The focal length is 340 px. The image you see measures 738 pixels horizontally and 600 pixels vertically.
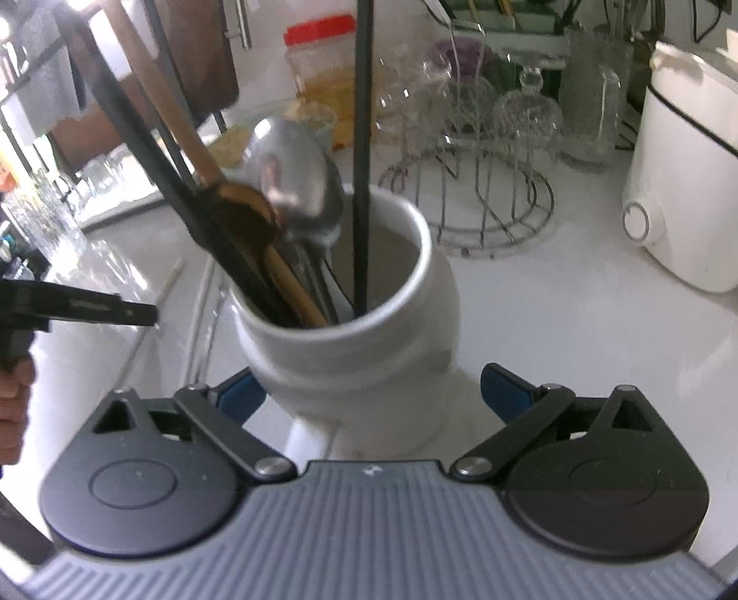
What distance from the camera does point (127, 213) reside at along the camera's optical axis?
404 mm

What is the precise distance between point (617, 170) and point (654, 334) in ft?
0.765

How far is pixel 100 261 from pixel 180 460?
1.519 feet

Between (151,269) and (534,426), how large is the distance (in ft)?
1.263

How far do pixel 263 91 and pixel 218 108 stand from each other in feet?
0.313

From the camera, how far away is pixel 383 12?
0.351 meters

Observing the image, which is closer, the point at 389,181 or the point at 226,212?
the point at 226,212

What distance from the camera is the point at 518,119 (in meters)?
0.264

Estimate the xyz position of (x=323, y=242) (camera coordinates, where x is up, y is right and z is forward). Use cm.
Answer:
(1.2, -1.4, 9.7)

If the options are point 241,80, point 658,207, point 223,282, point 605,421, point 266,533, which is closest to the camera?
point 266,533

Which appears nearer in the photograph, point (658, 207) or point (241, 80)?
point (658, 207)

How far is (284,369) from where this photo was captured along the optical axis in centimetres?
9.1

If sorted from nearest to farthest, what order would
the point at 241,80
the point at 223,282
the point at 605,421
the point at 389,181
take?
the point at 605,421
the point at 223,282
the point at 389,181
the point at 241,80

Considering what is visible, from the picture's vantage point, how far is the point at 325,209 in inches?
3.69

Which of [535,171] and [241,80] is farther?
[241,80]

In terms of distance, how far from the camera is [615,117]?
0.231 metres

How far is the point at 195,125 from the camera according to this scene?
38.5 centimetres

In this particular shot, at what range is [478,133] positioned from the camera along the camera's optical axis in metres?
0.300

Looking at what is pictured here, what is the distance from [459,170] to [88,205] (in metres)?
0.591

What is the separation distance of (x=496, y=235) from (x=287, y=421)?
0.719 feet

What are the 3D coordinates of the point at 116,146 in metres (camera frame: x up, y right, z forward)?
(0.220, -0.409, 0.398)

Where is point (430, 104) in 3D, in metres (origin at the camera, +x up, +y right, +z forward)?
(0.159, 0.051, 0.270)

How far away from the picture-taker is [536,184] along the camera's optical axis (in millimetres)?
307
